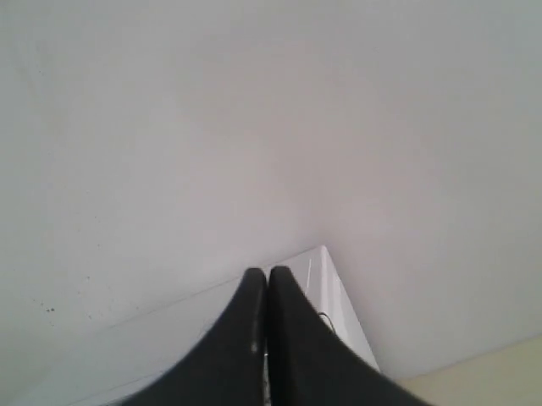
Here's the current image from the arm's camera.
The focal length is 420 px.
Tell me the distance between the camera and the surface at (336, 392).
6.2 cm
Given the surface at (527, 15) and the surface at (124, 213), return the one farther from the camera.
the surface at (124, 213)
Estimate how far from the lens the surface at (75, 116) is.
68.9 cm
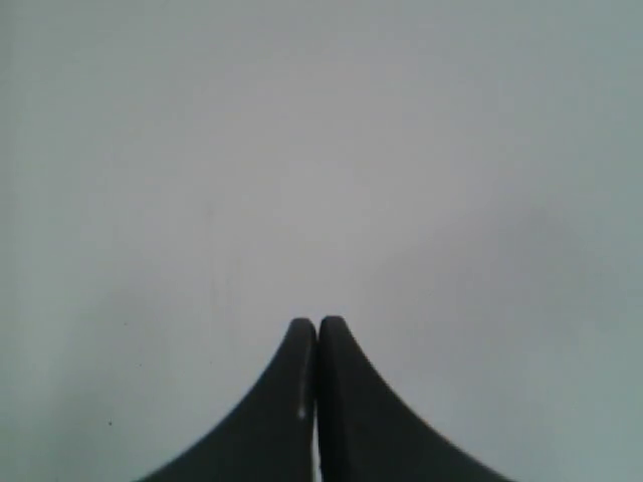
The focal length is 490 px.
Tell me the distance between the camera and the surface at (405, 452).
6.6 cm
Given the surface at (511, 18) and the surface at (244, 458), return the one farther from the camera.
the surface at (511, 18)
Estimate how far from the lens the surface at (239, 421) is.
7.3 cm
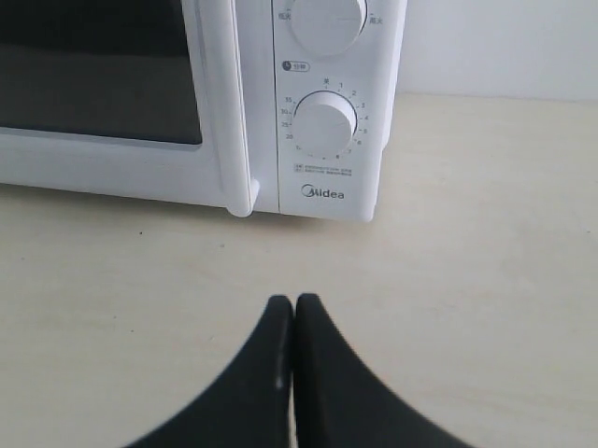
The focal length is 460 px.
Tell me the distance between the camera and the surface at (533, 278).
36.0 cm
Given the surface at (227, 299) and the surface at (163, 206), return the one farther from the camera.
the surface at (163, 206)
Estimate how far from the lens the surface at (334, 291) is.
35.1 cm
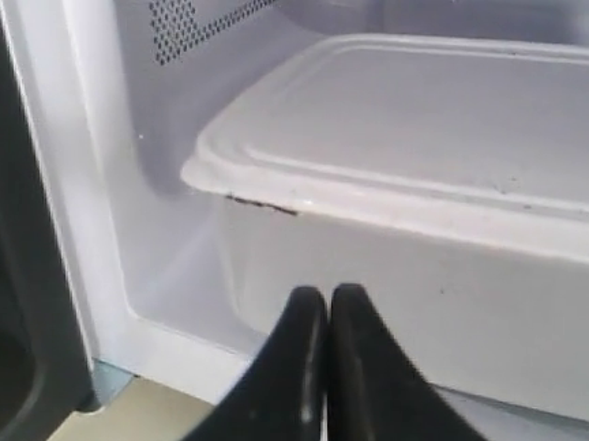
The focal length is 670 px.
Tell me the distance between the camera and the surface at (89, 90).
19.9 cm
Given the surface at (130, 164) and the surface at (554, 10), return the one farther from the camera.
the surface at (554, 10)
Estimate how far from the lens the surface at (194, 323) is.
24.5 cm
